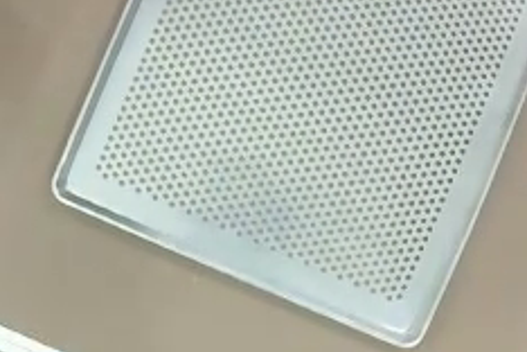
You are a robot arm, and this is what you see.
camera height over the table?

618 mm

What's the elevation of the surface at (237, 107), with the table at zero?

0 mm

